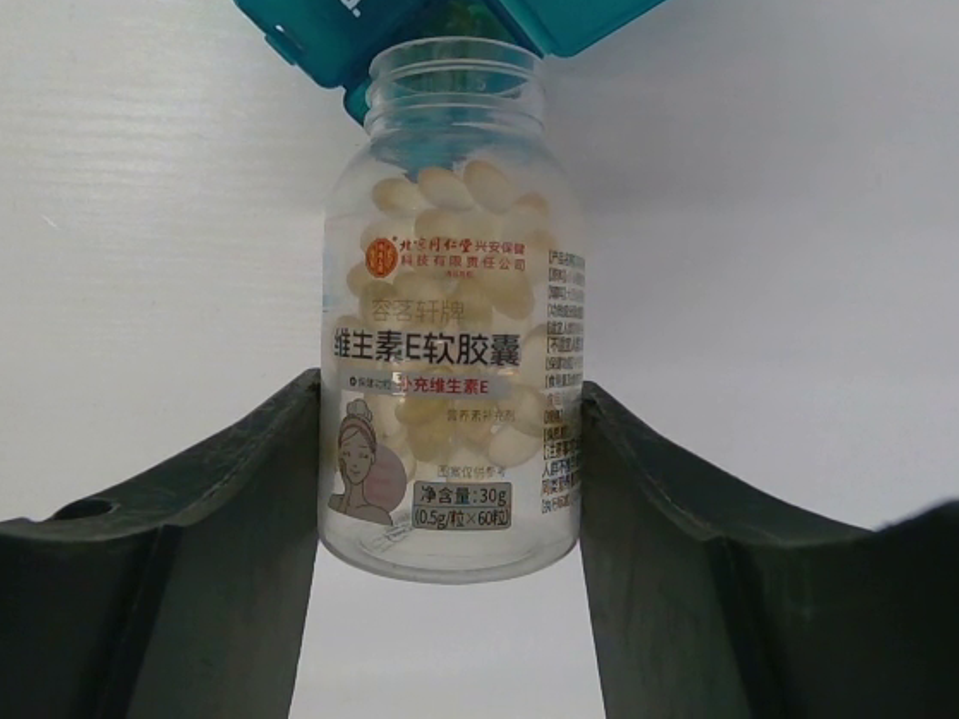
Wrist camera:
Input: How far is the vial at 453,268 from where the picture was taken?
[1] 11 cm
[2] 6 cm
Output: [1] 11 cm
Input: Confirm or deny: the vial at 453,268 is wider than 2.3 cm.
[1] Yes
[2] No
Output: [1] Yes
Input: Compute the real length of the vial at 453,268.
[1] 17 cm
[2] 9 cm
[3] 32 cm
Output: [2] 9 cm
